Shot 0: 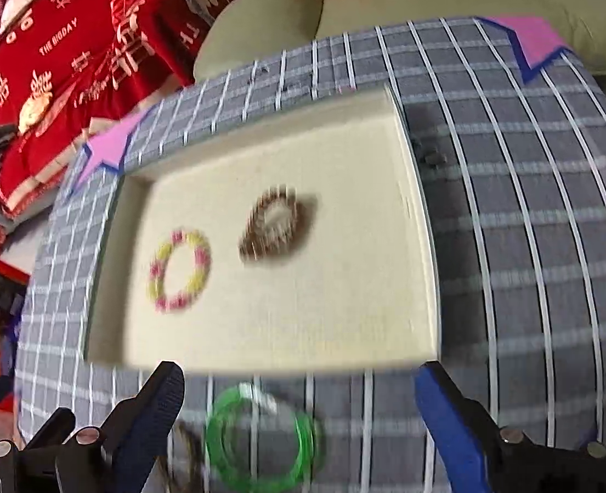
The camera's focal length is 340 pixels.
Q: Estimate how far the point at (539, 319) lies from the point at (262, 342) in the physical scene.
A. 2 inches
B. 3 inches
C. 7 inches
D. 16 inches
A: C. 7 inches
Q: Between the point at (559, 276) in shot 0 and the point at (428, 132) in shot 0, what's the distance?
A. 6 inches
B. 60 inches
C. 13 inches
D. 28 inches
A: A. 6 inches
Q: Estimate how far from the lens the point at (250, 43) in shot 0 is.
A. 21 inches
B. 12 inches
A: A. 21 inches
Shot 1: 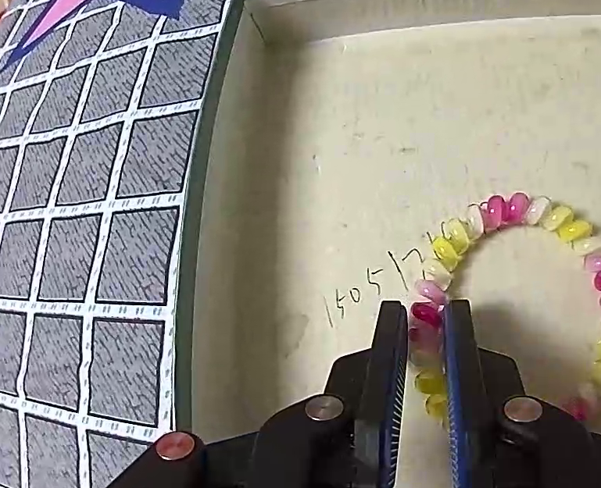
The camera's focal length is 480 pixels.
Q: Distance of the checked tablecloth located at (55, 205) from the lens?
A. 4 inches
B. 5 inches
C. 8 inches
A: C. 8 inches
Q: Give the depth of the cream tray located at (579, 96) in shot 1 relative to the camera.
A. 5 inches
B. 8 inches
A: A. 5 inches
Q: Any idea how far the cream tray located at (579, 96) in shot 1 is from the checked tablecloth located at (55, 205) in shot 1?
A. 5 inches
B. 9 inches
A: B. 9 inches
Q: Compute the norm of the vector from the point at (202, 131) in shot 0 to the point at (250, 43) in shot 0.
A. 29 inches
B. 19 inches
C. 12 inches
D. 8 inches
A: C. 12 inches
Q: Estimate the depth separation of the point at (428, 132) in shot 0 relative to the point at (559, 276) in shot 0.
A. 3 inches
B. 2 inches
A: A. 3 inches
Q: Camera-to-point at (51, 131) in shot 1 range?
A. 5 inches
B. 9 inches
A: B. 9 inches
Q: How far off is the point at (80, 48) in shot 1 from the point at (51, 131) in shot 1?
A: 2 inches
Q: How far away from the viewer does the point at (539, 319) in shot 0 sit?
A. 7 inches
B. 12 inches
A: A. 7 inches
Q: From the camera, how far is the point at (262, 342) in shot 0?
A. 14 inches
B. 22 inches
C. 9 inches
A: C. 9 inches
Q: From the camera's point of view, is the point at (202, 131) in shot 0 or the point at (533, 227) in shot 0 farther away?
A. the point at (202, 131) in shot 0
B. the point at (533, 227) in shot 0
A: A. the point at (202, 131) in shot 0
